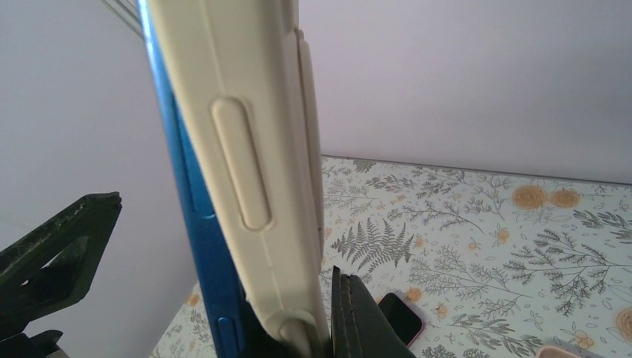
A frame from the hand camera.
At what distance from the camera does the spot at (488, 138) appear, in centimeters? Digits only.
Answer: 44.3
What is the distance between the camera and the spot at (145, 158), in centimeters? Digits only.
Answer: 70.5
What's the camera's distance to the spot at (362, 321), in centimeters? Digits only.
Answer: 6.5
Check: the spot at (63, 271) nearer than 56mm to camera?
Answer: no
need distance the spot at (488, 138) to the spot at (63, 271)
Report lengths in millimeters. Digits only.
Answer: 473
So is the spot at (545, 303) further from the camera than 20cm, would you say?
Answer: yes
